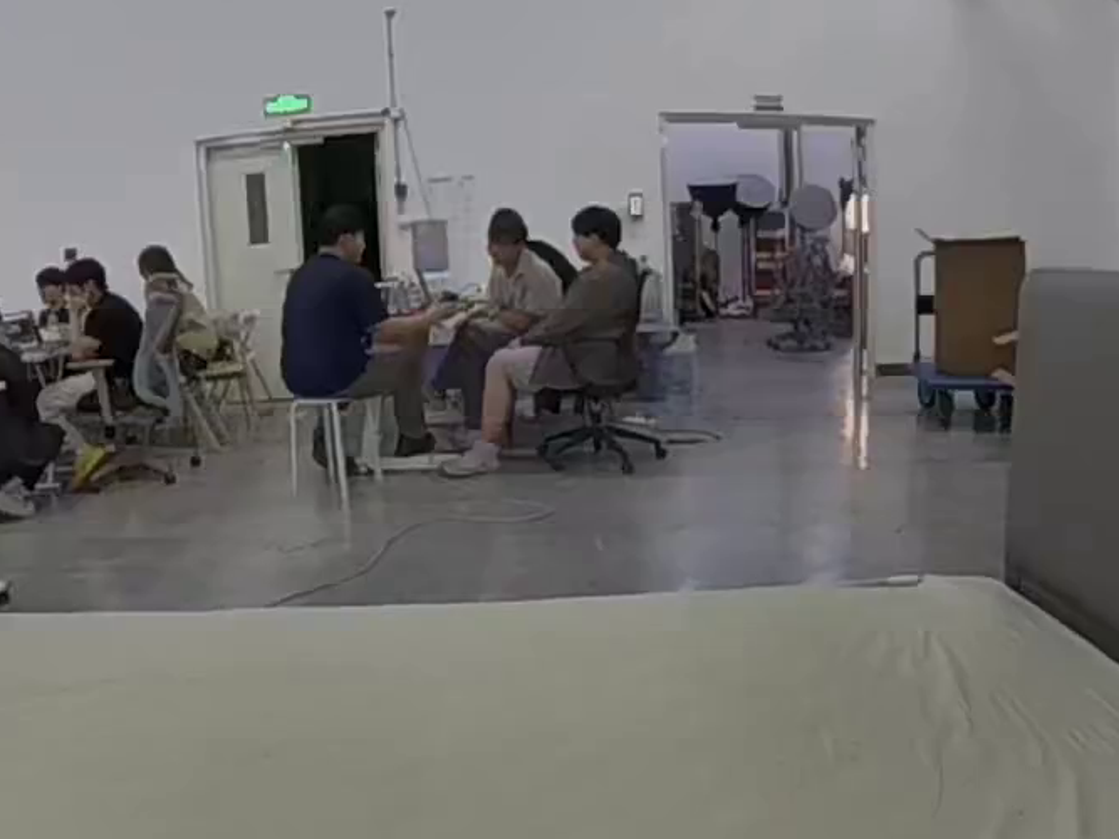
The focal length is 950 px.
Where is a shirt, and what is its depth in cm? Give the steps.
Location: (327, 312)
Endpoints: (330, 396), (335, 252)
Apparent size = sqrt((335 - 330)^2 + (396 - 252)^2) = 144 px
Real size: about 62.9 cm
Distance from the camera = focal length * real size / apparent size = 950 * 62.9 / 144 = 415.0 cm
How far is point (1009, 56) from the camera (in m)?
6.501
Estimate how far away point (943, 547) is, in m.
3.234
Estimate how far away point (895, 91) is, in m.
6.600
